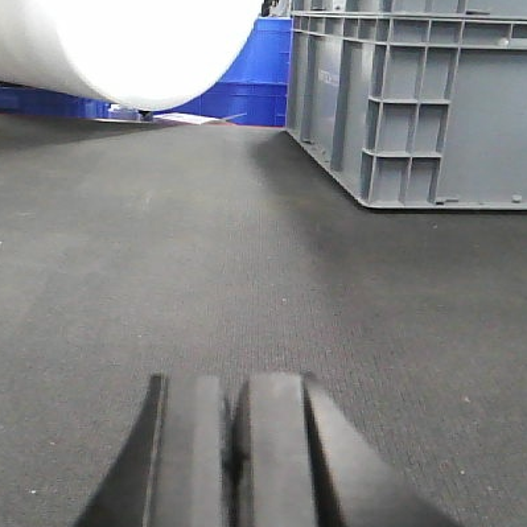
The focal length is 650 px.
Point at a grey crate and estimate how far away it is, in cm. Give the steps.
Location: (435, 114)
Edges: (466, 207), (472, 20)
Size in the image = √((472 − 466)² + (207 − 20)²) = 187 px
Physical size ≈ 23.4 cm
Depth = focal length × physical size ÷ size in the image = 650 × 23.4 ÷ 187 = 81.3 cm
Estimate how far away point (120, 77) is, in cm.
131.0
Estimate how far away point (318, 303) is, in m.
0.58
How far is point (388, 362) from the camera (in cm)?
48.6
